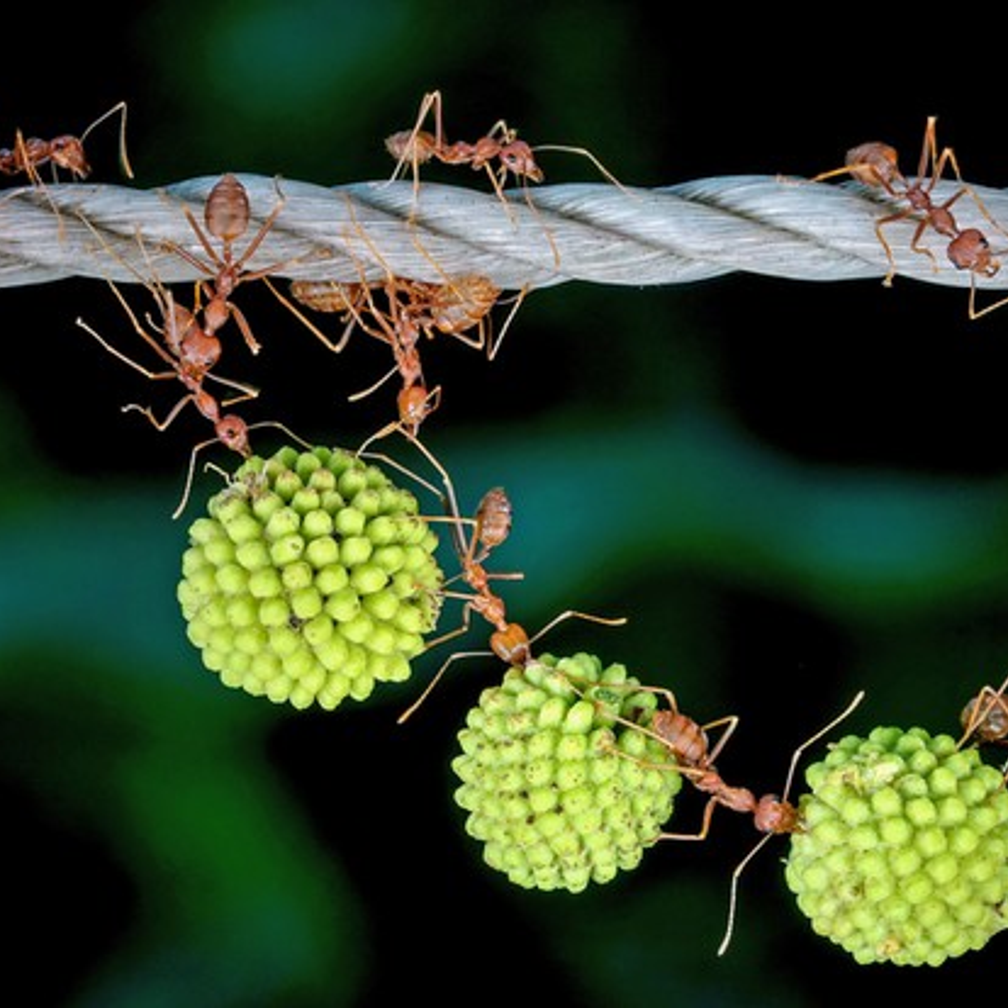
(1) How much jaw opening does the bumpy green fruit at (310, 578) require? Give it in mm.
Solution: 11 millimeters
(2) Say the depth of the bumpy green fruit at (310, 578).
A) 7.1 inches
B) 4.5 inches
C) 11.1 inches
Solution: B) 4.5 inches
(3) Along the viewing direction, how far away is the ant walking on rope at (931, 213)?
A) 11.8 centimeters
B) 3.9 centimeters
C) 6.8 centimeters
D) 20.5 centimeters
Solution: A) 11.8 centimeters
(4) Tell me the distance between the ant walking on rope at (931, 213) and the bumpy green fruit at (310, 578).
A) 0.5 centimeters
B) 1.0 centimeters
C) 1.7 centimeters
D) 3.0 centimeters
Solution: D) 3.0 centimeters
